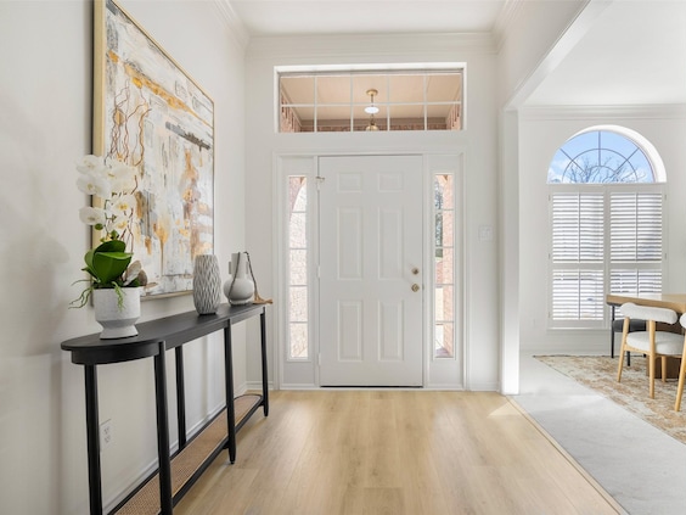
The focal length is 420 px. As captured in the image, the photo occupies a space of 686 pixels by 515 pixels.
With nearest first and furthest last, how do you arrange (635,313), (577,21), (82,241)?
(82,241) < (577,21) < (635,313)

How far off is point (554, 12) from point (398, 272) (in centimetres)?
208

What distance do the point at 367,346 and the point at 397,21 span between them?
2.64 m

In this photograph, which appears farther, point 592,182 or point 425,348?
point 592,182

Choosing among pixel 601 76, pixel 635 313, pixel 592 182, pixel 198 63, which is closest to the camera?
pixel 198 63

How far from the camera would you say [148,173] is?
2064mm

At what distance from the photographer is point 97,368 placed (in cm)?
173

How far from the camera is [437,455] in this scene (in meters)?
2.35

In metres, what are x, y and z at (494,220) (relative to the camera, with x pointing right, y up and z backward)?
(1.27, 0.31, -3.48)

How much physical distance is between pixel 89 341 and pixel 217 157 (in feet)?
5.93

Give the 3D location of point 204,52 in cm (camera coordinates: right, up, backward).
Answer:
(-92, 136, -280)

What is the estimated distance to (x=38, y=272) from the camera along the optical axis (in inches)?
56.0

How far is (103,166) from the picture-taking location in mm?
1455

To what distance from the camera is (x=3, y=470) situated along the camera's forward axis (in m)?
1.29

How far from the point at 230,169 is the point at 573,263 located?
13.5 feet

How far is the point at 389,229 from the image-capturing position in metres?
3.57

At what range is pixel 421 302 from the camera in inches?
140

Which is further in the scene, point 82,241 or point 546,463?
point 546,463

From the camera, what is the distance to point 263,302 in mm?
2877

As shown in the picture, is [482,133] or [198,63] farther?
[482,133]

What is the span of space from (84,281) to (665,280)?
19.2 feet

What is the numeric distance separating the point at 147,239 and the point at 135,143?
450 mm

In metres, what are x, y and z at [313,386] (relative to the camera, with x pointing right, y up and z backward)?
(-0.26, -1.12, -3.62)
